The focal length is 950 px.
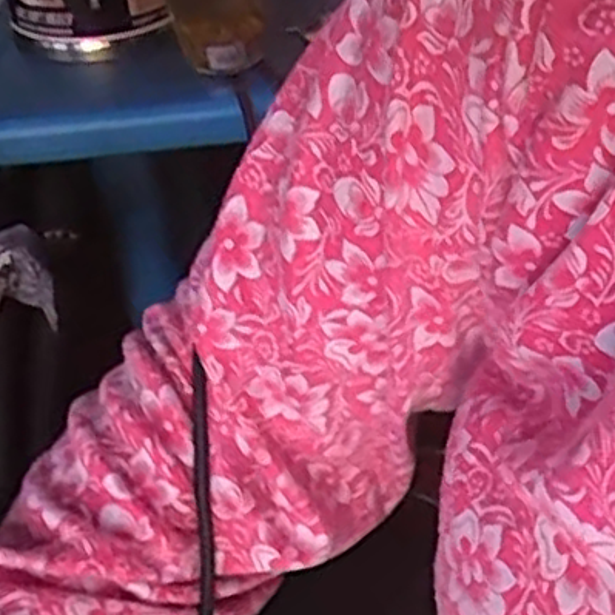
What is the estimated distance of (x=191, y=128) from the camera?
75.2 centimetres

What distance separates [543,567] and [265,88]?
0.57 m

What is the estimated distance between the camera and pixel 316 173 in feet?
0.97

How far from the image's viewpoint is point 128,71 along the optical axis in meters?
0.80

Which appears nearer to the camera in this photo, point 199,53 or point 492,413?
point 492,413

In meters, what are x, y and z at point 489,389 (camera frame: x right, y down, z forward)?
(0.058, 0.026, 0.305)

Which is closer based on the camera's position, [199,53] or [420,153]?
[420,153]

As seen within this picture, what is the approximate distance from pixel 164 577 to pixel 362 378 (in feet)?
0.32

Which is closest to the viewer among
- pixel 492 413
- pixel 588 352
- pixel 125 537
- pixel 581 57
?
pixel 581 57

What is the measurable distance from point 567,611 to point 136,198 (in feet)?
2.55

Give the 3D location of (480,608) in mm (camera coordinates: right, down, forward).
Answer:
(49, 85, 271)

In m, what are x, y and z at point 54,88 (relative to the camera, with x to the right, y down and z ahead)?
(-0.208, -0.180, 0.793)

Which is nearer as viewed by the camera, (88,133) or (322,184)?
(322,184)

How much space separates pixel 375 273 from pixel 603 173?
0.09 meters

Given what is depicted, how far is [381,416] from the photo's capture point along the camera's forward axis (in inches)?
14.31

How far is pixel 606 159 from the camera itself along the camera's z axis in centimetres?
22.3

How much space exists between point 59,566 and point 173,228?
26.98 inches

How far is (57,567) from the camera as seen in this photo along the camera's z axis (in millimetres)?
314

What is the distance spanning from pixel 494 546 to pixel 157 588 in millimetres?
125

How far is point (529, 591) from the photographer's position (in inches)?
9.97

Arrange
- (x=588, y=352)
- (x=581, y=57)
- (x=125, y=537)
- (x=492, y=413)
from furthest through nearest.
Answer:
(x=125, y=537), (x=492, y=413), (x=588, y=352), (x=581, y=57)

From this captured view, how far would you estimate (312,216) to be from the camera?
30.0 cm

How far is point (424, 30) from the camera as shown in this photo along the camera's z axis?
9.86 inches
